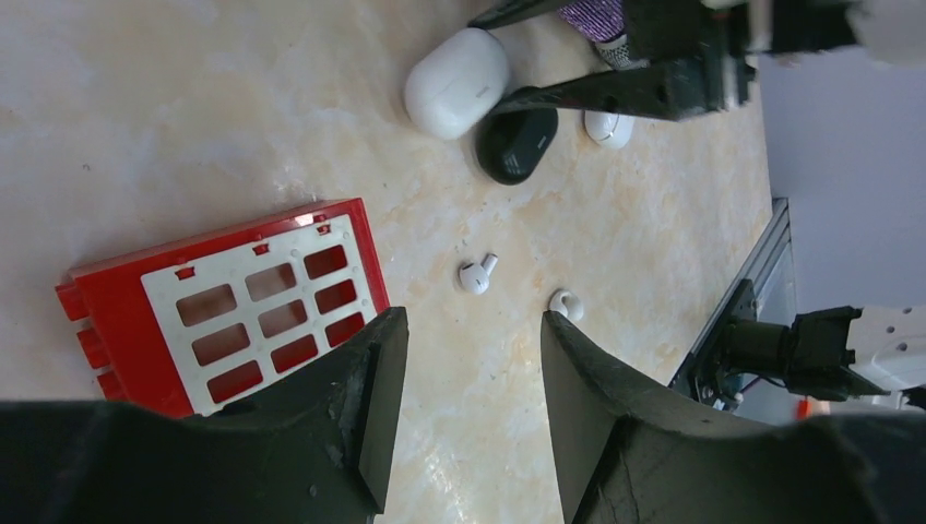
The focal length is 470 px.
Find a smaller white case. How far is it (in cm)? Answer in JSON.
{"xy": [458, 81], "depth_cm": 22.6}
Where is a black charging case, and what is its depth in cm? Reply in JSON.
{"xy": [515, 133], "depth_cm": 26.6}
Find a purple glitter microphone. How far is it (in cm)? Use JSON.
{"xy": [600, 30], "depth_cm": 30.8}
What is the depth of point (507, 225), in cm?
29.8
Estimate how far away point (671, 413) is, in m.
0.080
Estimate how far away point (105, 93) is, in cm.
15.7
